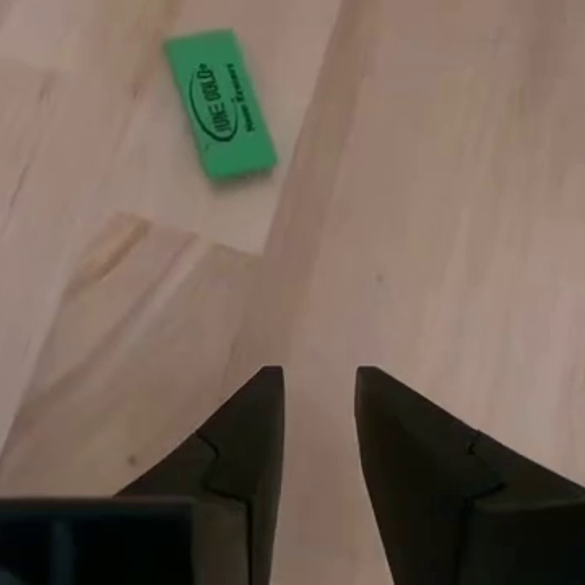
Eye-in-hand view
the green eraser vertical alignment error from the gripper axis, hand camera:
5.5 cm up
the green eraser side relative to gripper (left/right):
left
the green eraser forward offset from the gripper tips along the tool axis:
6.5 cm
